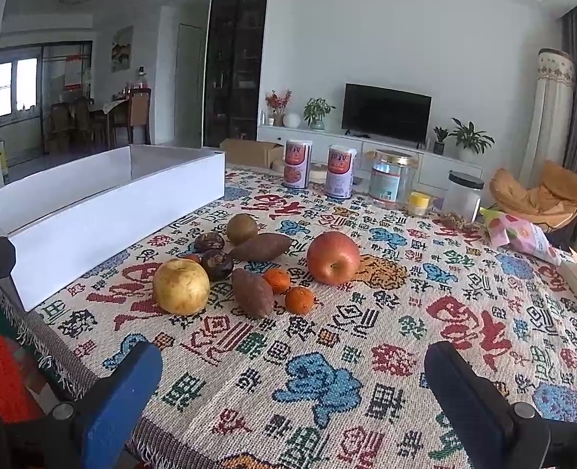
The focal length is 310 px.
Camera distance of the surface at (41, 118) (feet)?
It's 12.7ft away.
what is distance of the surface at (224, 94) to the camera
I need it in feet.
Its depth is about 11.2ft.
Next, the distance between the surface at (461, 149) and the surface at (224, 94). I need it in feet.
I get 8.8ft.
